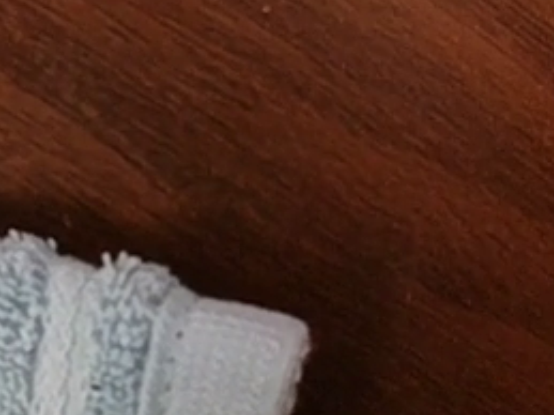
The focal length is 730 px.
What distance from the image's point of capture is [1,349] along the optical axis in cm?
7.7

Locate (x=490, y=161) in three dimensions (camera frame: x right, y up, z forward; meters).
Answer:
(0.027, 0.006, 0.090)

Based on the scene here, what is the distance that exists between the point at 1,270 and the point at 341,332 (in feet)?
0.14

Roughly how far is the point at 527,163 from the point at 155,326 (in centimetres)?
5.1

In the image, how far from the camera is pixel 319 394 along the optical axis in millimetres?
88

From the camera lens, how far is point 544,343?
3.60 inches

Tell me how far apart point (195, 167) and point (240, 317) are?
0.02m

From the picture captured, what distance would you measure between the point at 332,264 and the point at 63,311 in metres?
0.03

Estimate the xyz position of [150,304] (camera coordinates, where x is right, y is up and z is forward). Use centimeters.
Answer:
(-1.4, -1.1, 7.9)

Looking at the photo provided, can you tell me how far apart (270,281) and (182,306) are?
0.01 meters

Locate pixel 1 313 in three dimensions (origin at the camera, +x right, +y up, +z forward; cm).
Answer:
(-3.1, -1.1, 7.7)

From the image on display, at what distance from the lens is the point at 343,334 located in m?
0.09

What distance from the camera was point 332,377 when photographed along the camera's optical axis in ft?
0.29

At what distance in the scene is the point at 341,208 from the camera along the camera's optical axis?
8.8 centimetres

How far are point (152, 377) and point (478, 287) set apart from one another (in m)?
0.04

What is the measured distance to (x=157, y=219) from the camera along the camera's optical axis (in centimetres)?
8.6

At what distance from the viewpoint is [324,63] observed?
0.289 feet

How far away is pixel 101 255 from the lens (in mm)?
85
